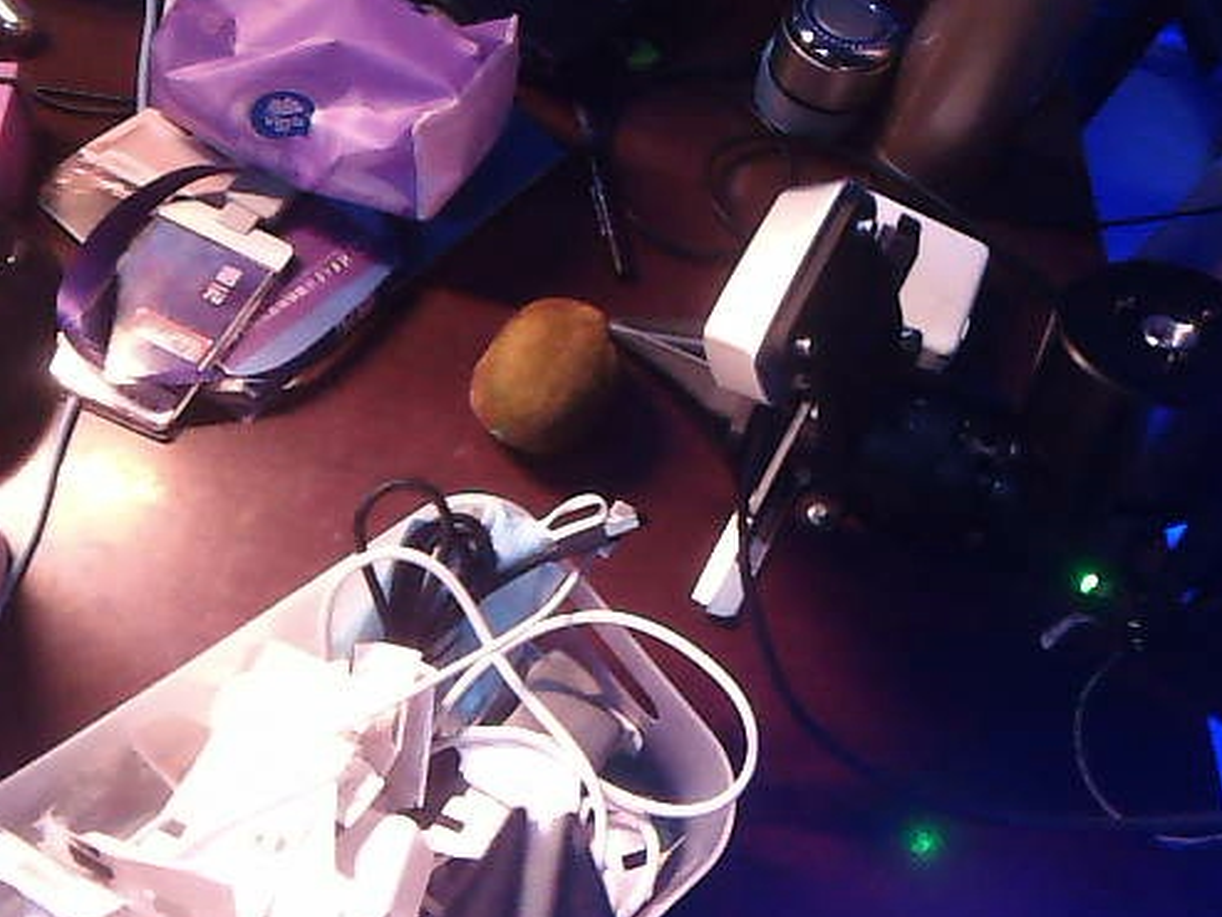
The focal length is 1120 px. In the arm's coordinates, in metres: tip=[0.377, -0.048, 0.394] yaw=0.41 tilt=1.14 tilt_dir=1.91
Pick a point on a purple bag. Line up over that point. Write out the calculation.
Purple bag: pixel (303, 70)
Going straight down, the gripper lands: below the image
Offset right in the image: about -0.110 m
Offset up in the image: about 0.363 m
Image right, in the arm's axes = (cos(yaw), sin(yaw)) = (cos(0.41), sin(0.41)) = (0.917, 0.399)
Image up, in the arm's axes = (-sin(yaw), cos(yaw)) = (-0.399, 0.917)
Move = offset right * image right + offset up * image up = -0.110 * (0.917, 0.399) + 0.363 * (-0.399, 0.917) = (-0.246, 0.289) m
Target = tip + move = (0.377, -0.048) + (-0.246, 0.289) = (0.131, 0.241) m
Distance to move = sqrt((-0.246)^2 + 0.289^2) = 0.380 m
Already lined up (within 0.02 m)? 0.380 >= 0.02, so no
